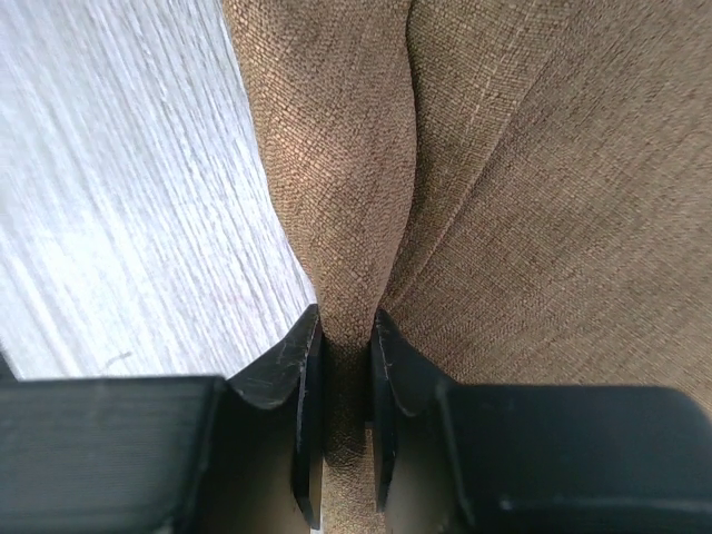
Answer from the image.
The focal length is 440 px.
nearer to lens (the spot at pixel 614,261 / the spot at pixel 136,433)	the spot at pixel 136,433
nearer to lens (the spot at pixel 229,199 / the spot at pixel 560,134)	the spot at pixel 560,134
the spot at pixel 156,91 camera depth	14.2 cm
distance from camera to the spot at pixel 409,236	13.9 cm
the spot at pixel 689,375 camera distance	14.6 cm
